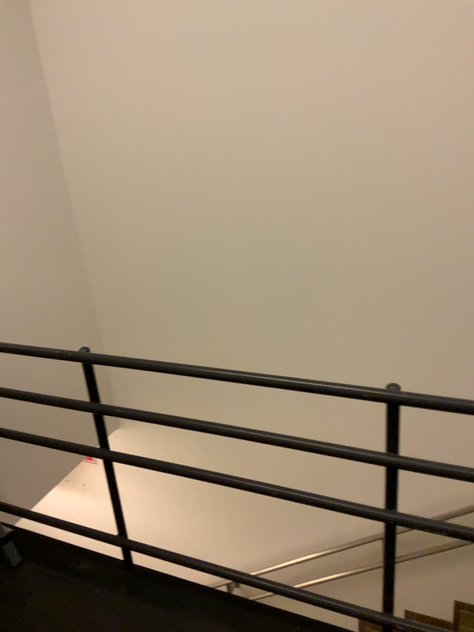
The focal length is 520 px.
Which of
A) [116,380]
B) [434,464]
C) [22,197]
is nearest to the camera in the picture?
[434,464]

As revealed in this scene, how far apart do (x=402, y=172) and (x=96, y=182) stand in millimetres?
1611

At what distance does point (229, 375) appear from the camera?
137cm

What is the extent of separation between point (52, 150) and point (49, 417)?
1.44 metres

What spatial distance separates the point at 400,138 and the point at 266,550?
8.55 feet

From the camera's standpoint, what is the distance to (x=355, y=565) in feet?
10.3

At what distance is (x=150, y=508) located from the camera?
3.78m

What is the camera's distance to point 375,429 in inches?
108

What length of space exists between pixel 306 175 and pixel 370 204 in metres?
0.32

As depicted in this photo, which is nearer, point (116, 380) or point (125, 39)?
point (125, 39)

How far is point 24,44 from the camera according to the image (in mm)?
2574

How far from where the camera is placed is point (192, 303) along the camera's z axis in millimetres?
2904

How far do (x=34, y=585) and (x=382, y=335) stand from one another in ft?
5.87

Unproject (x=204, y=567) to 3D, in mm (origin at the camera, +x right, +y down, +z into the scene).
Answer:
(-115, 960, 1938)

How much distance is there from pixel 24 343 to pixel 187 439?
117 cm

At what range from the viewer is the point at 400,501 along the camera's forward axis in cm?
276

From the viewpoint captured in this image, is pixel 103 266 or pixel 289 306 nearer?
pixel 289 306

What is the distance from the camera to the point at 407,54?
2029mm

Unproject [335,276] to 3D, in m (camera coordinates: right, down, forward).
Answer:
(0.48, -0.16, 2.50)

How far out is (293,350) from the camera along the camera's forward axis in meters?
2.74

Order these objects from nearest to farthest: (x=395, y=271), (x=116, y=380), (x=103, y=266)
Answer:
(x=395, y=271) → (x=116, y=380) → (x=103, y=266)

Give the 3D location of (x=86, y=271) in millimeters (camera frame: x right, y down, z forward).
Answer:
(-885, -222, 3092)
